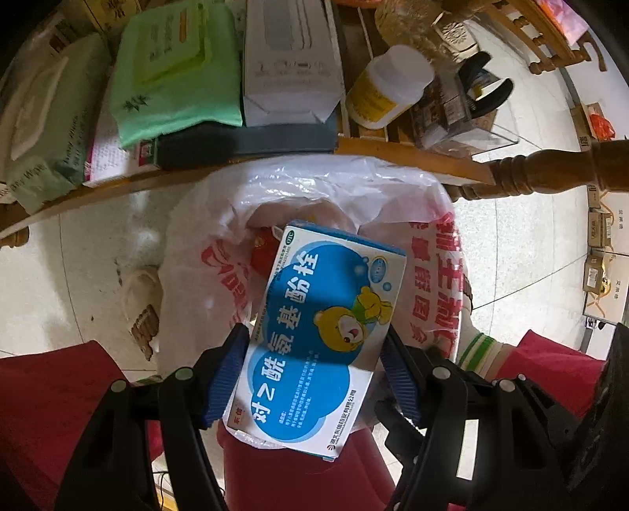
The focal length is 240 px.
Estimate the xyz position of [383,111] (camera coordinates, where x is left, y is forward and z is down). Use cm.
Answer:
(-5.8, 16.4, -12.6)

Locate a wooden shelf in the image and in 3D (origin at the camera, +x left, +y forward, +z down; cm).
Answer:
(413,157), at (-10.5, 21.9, -11.1)

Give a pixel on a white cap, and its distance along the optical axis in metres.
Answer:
[407,67], 0.118 metres

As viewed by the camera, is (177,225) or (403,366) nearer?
(403,366)

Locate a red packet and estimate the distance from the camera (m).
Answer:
(263, 252), 0.317 m

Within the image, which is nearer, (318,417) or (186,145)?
(318,417)

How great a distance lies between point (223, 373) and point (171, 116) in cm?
16.1

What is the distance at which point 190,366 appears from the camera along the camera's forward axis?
0.475 feet

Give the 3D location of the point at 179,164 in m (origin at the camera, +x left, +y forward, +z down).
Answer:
(0.107, 0.161, -0.080)

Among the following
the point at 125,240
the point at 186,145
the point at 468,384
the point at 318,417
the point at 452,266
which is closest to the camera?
the point at 468,384

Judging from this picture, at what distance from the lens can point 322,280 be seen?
0.108 metres

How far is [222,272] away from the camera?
0.190 metres

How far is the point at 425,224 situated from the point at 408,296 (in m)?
0.093

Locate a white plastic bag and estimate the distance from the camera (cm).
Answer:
(393, 189), 17.6 cm

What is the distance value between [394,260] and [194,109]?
15.9 cm

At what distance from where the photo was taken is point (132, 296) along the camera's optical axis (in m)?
0.302

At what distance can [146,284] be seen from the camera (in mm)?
305

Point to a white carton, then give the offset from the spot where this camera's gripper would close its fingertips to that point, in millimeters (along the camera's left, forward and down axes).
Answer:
[287,59], offset (17, -12, -173)

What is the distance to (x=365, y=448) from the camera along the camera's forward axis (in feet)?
0.986

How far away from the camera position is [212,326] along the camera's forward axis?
166 millimetres

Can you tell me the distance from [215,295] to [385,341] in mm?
129

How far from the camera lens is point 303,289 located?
10.8 cm
